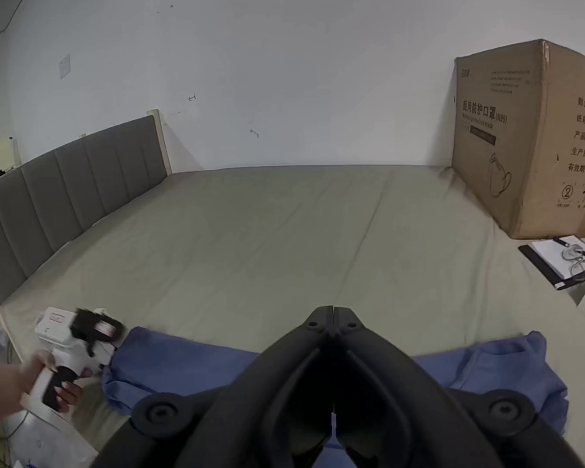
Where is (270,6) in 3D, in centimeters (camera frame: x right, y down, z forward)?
(-13.9, -96.7, 77.2)

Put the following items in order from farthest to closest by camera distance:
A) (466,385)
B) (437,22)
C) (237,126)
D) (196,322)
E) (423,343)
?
(237,126), (437,22), (196,322), (423,343), (466,385)

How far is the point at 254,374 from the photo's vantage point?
69mm

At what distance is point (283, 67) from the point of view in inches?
36.17

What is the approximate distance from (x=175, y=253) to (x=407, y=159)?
3.237 ft

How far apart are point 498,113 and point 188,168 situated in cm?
145.0

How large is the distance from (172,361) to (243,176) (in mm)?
873

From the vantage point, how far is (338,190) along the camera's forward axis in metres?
0.826

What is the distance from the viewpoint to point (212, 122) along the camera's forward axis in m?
1.143

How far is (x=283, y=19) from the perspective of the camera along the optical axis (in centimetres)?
79.6

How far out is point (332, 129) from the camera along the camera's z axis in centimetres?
102.0

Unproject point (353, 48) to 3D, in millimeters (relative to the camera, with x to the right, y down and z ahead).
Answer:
(228, -756, 803)

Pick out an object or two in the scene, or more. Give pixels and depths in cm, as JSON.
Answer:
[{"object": "bed", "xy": [275, 232], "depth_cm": 64.3}, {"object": "shirt", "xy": [183, 362], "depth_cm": 33.6}]

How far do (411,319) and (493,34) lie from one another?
1181mm

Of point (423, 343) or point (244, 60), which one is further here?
point (244, 60)

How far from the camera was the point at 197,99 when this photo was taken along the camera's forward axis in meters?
1.093

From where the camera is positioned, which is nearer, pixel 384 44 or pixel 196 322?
pixel 196 322

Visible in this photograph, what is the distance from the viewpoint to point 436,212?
0.619 meters
